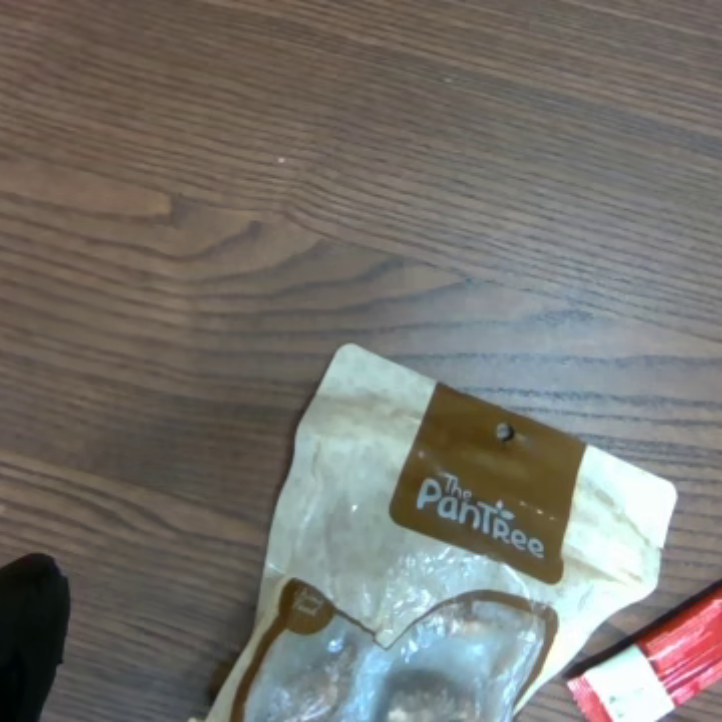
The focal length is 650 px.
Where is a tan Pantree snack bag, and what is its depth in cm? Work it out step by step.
Location: (470, 530)
Opposite edges: (272, 530), (592, 630)
Apparent span = √((592 - 272)² + (630 - 530)²) = 335 px
Real span ≈ 13.5 cm
Depth = focal length · real span / apparent span = 650 · 13.5 / 335 = 26.2 cm
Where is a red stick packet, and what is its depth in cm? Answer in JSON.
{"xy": [688, 650], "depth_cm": 26.6}
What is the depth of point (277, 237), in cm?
28.4
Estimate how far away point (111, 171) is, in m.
0.284
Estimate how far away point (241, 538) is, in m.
0.274
